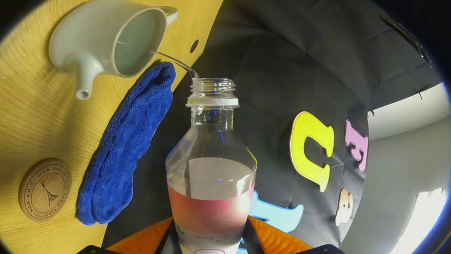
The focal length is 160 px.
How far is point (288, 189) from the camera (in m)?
0.554
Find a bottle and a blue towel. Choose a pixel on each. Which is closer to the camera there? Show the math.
Bottle: pixel (210, 159), depth: about 8.8 cm
Blue towel: pixel (106, 187), depth: about 25.6 cm
Comparison: 8.8 < 25.6
Answer: bottle
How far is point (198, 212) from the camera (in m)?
0.089
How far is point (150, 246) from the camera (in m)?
0.086
